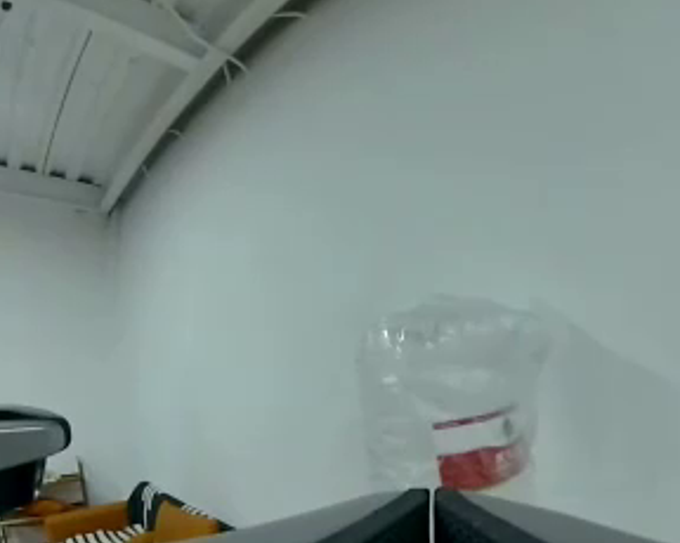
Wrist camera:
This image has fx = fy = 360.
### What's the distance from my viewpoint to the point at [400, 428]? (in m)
About 0.436 meters

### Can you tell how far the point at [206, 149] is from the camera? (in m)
About 1.777 meters

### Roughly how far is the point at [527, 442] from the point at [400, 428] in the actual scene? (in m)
About 0.187 meters

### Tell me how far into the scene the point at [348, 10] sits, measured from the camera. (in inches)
About 47.3 inches

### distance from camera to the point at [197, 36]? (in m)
About 1.519 meters

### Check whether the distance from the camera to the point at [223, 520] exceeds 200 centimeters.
No

